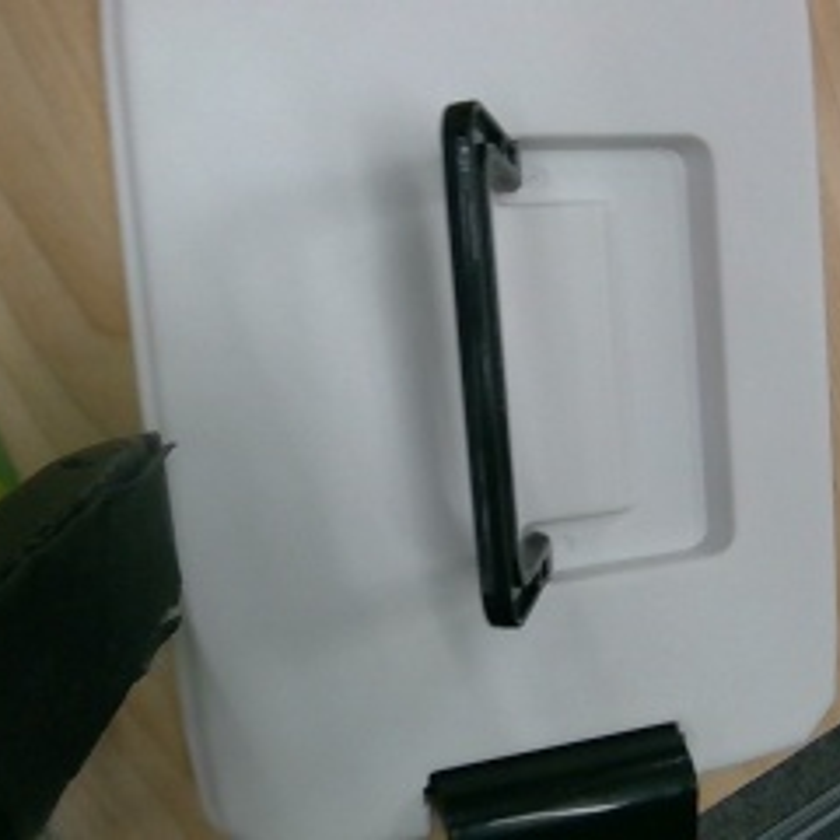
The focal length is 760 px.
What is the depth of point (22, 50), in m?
0.182
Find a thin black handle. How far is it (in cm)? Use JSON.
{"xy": [481, 155], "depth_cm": 14.7}
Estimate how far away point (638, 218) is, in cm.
19.7
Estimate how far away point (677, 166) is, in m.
0.198
